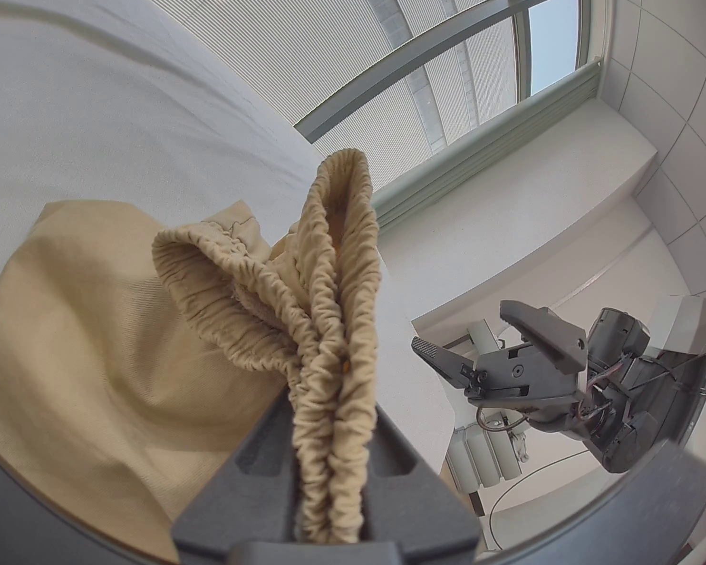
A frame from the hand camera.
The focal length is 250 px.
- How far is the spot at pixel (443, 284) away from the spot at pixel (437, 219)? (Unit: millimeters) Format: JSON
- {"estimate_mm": 514}
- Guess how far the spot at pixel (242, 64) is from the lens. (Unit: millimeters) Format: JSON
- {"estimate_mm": 757}
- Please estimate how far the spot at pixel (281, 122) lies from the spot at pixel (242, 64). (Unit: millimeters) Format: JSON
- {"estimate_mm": 364}
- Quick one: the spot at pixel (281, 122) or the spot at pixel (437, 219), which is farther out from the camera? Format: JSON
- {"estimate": "spot at pixel (437, 219)"}
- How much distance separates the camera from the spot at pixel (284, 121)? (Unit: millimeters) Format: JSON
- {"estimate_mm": 942}
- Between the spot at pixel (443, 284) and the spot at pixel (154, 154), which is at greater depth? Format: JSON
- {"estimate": "spot at pixel (443, 284)"}
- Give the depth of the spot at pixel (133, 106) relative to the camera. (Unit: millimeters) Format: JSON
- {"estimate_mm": 193}
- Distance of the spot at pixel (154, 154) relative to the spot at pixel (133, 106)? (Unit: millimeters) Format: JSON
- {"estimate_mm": 93}
